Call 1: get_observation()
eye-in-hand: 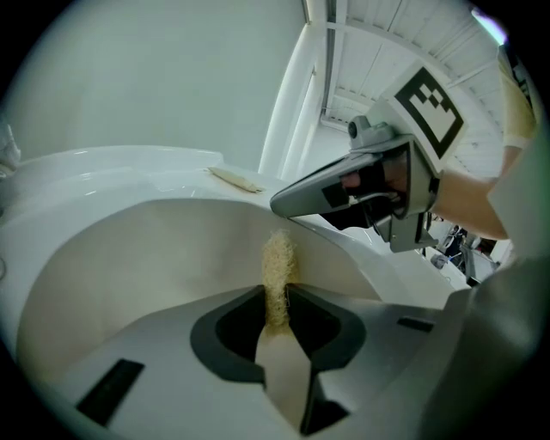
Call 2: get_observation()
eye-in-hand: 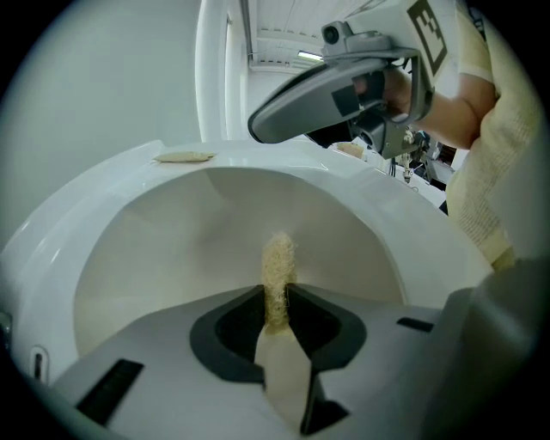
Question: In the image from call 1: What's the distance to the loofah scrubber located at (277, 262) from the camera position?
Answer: 0.109 m

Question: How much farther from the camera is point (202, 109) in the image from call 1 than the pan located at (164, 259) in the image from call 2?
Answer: 0.217 m

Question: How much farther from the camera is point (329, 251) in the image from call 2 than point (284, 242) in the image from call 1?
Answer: 0.025 m

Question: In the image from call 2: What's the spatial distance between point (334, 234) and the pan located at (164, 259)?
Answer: 0.220 m

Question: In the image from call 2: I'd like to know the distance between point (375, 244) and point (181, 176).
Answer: 0.234 m

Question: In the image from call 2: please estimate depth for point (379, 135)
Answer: 0.090 m

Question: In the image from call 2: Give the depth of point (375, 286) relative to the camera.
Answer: 0.098 m

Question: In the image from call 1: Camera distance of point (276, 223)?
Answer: 0.144 m

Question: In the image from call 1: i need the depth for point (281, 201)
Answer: 0.125 m

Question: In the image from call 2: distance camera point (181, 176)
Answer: 0.141 m

